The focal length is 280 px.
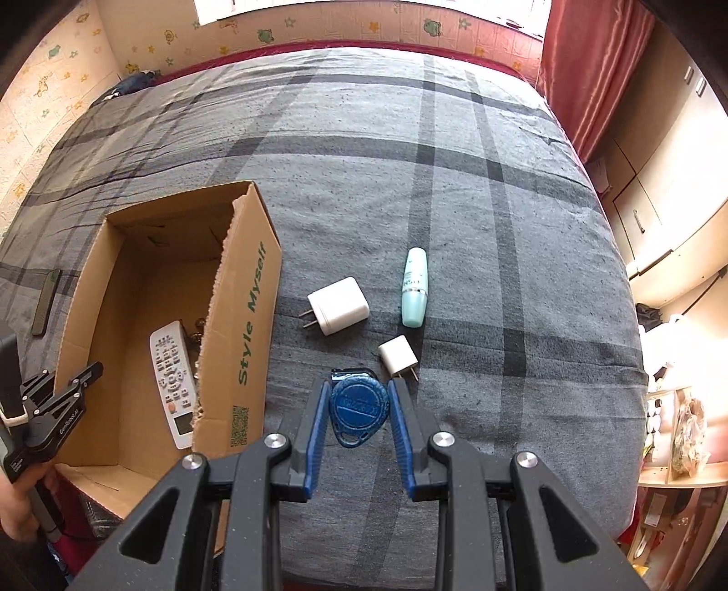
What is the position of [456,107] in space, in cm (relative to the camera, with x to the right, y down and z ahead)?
(20.4, -43.8, 44.6)

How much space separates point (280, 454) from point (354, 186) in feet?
1.176

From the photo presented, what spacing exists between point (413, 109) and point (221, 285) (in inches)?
19.99

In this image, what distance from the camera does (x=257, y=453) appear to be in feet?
0.222

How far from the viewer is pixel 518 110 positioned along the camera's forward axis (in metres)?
0.456

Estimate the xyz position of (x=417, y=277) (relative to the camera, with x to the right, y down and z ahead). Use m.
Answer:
(0.059, -0.038, 0.281)

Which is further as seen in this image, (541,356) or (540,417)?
(541,356)

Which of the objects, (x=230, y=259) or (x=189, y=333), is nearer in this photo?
(x=230, y=259)

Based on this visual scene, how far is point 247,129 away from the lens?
42.2 centimetres

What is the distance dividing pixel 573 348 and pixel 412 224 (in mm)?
255

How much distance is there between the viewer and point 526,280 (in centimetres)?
30.0

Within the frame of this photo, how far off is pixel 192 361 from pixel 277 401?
10.9cm

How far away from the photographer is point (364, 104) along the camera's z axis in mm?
444

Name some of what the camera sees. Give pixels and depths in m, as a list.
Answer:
- pale green tube-shaped bottle [414, 287]: 0.277 m
- grey plaid bed cover [478, 204]: 0.343 m
- large white wall charger [338, 306]: 0.269 m
- small white plug adapter [399, 357]: 0.253 m
- blue teardrop-shaped plastic key fob [359, 408]: 0.117 m

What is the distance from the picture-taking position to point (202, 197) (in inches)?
8.65

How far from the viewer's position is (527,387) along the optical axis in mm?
252

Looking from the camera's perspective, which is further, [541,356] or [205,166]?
[205,166]

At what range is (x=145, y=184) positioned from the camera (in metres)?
0.396
